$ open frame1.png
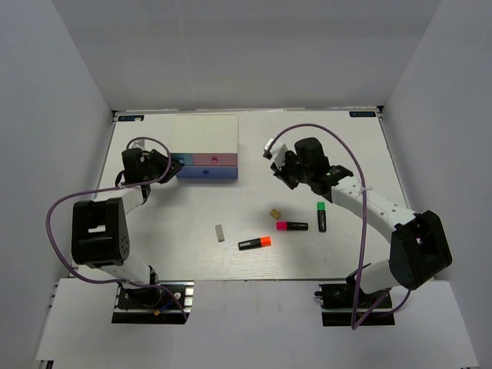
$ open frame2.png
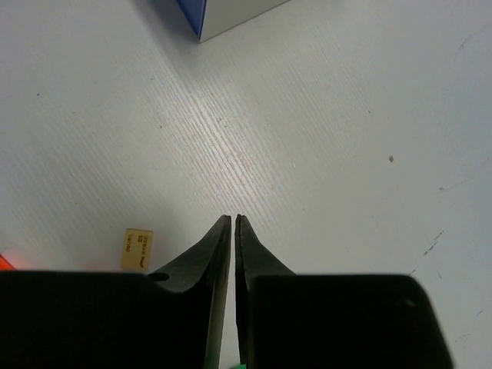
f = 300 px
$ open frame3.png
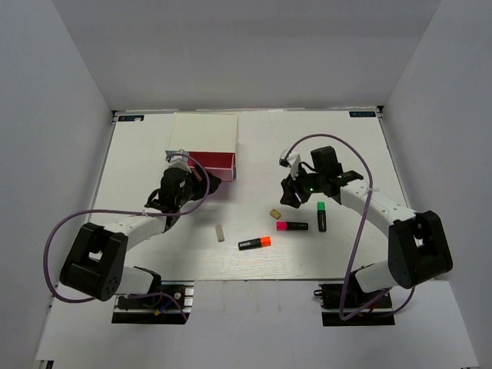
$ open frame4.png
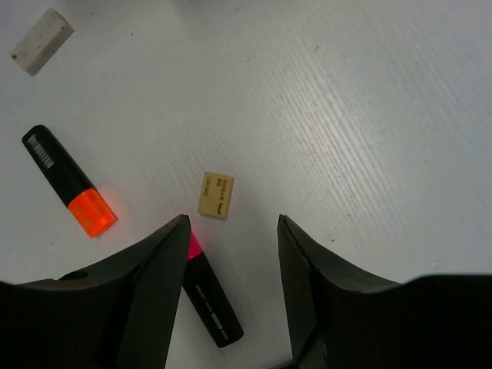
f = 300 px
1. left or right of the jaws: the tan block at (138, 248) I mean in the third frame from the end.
left
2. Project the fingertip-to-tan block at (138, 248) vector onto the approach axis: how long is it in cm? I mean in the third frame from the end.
around 3.9 centimetres
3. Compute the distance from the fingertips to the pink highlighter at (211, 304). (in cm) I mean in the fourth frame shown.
around 11.0 centimetres
